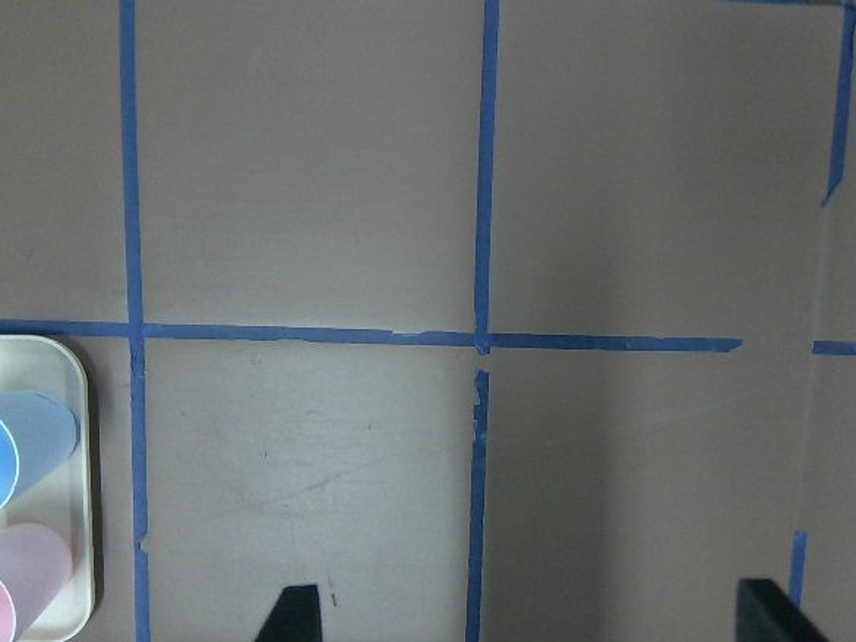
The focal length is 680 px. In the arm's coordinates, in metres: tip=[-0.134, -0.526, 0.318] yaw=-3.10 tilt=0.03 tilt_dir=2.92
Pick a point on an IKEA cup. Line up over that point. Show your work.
IKEA cup: at (37, 424)
Where the gripper would land: (477, 383)
Offset right in the image ≈ -0.274 m
Offset up in the image ≈ -0.014 m
Image right, in the arm's axes = (cos(yaw), sin(yaw)) = (cos(-3.10), sin(-3.10)) = (-0.999, -0.042)
Image up, in the arm's axes = (-sin(yaw), cos(yaw)) = (0.042, -0.999)
Move = offset right × image right + offset up × image up = -0.274 × (-0.999, -0.042) + (-0.014) × (0.042, -0.999) = (0.273, 0.025) m
New position = tip + move = (-0.134, -0.526) + (0.273, 0.025) = (0.139, -0.501) m
Length of the move = √(0.273² + 0.025²) = 0.274 m
Already lined up (within 0.02 m)? 0.274 ≥ 0.02, so no
